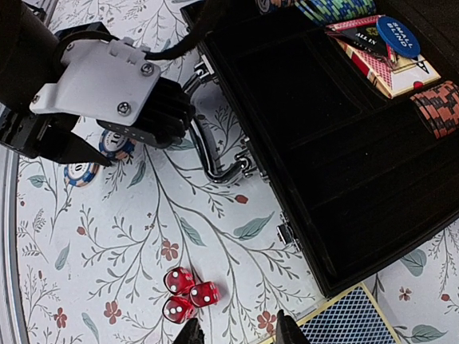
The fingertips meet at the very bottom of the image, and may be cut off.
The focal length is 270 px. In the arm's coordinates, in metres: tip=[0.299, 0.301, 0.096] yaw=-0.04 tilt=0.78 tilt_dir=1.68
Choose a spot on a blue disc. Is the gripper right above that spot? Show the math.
Blue disc: pixel (398, 35)
Where the gripper would land: (258, 305)
Gap right in the picture ≈ 0.142 m
Gap up in the picture ≈ 0.205 m
Picture right, in the arm's axes = (cos(yaw), sin(yaw)) = (cos(-0.04), sin(-0.04)) = (0.999, -0.040)
Picture up, in the arm's axes = (-sin(yaw), cos(yaw)) = (0.040, 0.999)
Move = gap right × picture right + gap up × picture up = 0.142 × (0.999, -0.040) + 0.205 × (0.040, 0.999) = (0.150, 0.199) m
Goal = tip + move = (0.299, 0.301) + (0.150, 0.199) = (0.449, 0.500) m
Length of the move = √(0.150² + 0.199²) = 0.249 m
Lined up (within 0.02 m)? 0.249 ≥ 0.02, so no
